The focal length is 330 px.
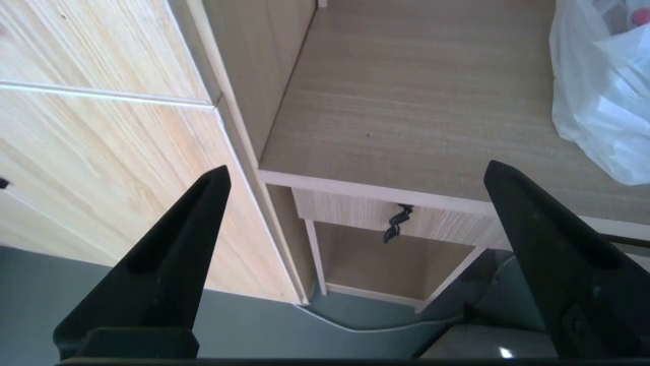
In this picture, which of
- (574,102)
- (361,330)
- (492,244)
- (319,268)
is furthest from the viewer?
(361,330)

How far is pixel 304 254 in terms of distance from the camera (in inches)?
29.51

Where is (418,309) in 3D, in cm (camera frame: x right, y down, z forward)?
(26.7, 34.1, 94.2)

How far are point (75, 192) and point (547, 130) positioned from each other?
0.641 metres

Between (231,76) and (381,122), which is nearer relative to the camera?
(231,76)

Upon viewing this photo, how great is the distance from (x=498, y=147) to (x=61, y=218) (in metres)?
0.705

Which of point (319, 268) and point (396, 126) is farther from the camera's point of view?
point (319, 268)

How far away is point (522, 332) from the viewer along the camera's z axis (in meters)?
0.934

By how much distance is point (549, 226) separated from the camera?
0.308 feet

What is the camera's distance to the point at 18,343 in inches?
39.38

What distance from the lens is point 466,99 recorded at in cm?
42.5

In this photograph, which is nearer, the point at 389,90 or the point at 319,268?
the point at 389,90

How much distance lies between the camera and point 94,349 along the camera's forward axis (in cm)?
6.3

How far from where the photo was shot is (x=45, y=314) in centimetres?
104.3

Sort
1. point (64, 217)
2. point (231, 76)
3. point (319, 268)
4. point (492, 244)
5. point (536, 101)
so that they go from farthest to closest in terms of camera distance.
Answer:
point (319, 268) → point (64, 217) → point (492, 244) → point (536, 101) → point (231, 76)

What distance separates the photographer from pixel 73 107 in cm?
30.8

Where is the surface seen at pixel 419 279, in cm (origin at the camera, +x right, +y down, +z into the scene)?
(25.9, 24.6, 90.7)

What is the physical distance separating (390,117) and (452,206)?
0.427 feet

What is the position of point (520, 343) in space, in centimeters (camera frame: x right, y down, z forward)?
(54.4, 42.8, 92.0)

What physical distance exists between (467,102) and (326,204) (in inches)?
8.86

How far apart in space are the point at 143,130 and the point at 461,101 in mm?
369

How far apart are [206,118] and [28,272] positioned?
1.256 metres

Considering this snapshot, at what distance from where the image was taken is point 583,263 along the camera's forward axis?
0.080m
